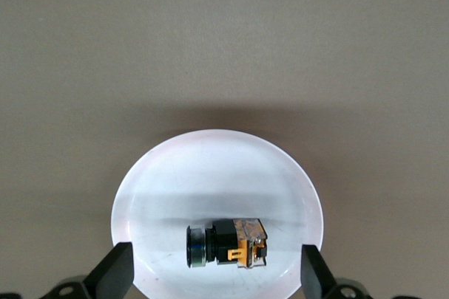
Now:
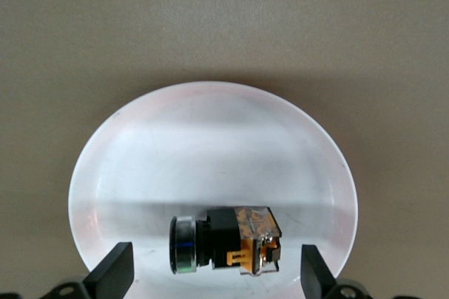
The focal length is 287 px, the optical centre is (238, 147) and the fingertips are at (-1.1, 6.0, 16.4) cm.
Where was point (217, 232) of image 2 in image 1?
[221, 236]
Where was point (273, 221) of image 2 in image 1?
[261, 228]
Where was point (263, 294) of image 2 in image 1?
[255, 288]
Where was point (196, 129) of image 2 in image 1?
[205, 161]
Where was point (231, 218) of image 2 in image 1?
[230, 226]
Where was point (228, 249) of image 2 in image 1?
[229, 248]
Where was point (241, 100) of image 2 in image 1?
[238, 141]
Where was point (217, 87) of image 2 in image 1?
[221, 132]
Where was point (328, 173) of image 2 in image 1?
[301, 193]
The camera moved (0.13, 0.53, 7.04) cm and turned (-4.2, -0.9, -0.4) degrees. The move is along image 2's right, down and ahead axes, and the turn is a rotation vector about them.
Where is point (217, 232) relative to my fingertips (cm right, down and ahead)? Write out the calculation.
Same point in image 1: (221, 236)
Lens distortion: small
With the camera's turn undone = (221, 236) rotated by (4.2, 0.9, 0.4) degrees = (225, 213)
Shift in y = 213 − 232 = -19 px
Pixels from centre = 213 − 147 = 66 px
Depth = (focal length × move down − pixels from centre × move ahead) ÷ shift = (287 × 0.53 − 66 × 7.04) ÷ (-19) = (152.11 − 464.64) ÷ (-19) = -312.53 ÷ (-19) = 16.4 cm
Right of the camera = (x − centre x) × depth ÷ focal length = (217 − 238) × 16.4 ÷ 287 = -1.2 cm
Down from the camera = (y − centre y) × depth ÷ focal length = (232 − 147) × 16.4 ÷ 287 = 4.9 cm
Offset = (right, down, depth) − fingertips = (-1.2, 4.9, 16.4) − (-1.1, 6.0, 16.4) = (-0.1, -1.1, 0.0) cm
Would closing now pinch that exact spot? maybe
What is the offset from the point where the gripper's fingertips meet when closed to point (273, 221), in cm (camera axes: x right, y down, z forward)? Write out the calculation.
Same point in image 1: (261, 228)
Lens distortion: small
With the camera's turn undone = (261, 228) rotated by (4.2, 0.9, 0.4) degrees = (265, 206)
Shift in y = 206 − 221 = -15 px
Pixels from centre = 206 − 147 = 59 px
Depth = (focal length × move down − pixels from centre × move ahead) ÷ shift = (287 × 0.53 − 59 × 7.04) ÷ (-15) = (152.11 − 415.36) ÷ (-15) = -263.25 ÷ (-15) = 17.6 cm
Right of the camera = (x − centre x) × depth ÷ focal length = (273 − 238) × 17.6 ÷ 287 = 2.1 cm
Down from the camera = (y − centre y) × depth ÷ focal length = (221 − 147) × 17.6 ÷ 287 = 4.5 cm
Offset = (right, down, depth) − fingertips = (2.1, 4.5, 17.6) − (-1.1, 6.0, 16.4) = (3.2, -1.5, 1.2) cm
Would closing now pinch that exact spot? maybe
